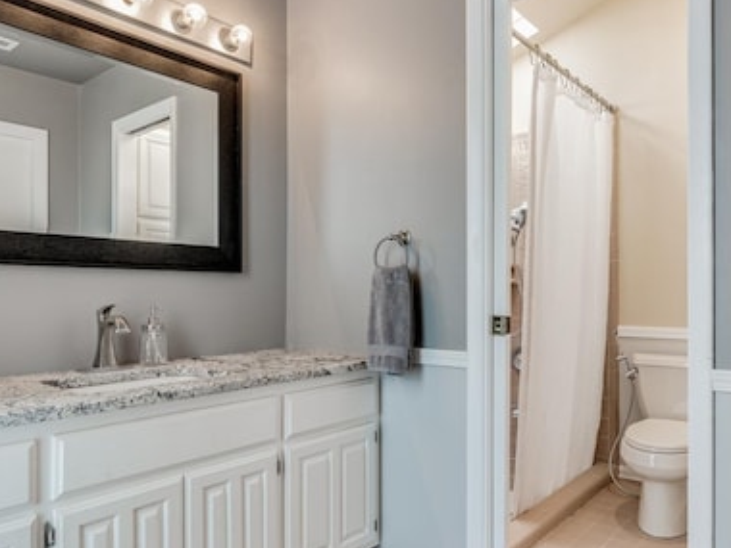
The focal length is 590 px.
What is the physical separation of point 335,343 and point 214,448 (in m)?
0.84

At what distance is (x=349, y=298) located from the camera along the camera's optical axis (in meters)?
2.37

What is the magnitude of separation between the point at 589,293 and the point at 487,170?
1.26 meters

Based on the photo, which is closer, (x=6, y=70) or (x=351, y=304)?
(x=6, y=70)

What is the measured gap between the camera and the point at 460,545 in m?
1.99

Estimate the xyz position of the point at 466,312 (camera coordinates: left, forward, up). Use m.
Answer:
(-0.35, 2.00, -0.13)

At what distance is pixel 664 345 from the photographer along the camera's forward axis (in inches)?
121

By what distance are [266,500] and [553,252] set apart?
163 cm

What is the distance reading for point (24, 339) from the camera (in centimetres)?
182

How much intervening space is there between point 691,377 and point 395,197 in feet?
3.88

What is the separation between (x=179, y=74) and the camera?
2237 mm

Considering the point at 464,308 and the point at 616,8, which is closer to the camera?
the point at 464,308

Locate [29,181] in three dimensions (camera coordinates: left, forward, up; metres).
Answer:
(1.03, 1.87, 0.28)

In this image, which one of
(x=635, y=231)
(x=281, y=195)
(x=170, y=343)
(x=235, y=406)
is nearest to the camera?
(x=235, y=406)

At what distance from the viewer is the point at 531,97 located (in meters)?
2.54

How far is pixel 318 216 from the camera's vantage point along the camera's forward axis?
8.19 feet

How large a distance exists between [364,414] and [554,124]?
61.2 inches

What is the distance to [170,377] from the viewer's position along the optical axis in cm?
189

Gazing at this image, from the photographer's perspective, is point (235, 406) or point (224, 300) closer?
point (235, 406)

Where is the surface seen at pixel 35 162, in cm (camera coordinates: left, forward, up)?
(102, 189, 34)

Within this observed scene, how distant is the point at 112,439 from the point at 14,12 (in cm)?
131

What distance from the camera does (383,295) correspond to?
6.83 feet

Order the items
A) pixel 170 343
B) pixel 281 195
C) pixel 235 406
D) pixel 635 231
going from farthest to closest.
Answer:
1. pixel 635 231
2. pixel 281 195
3. pixel 170 343
4. pixel 235 406
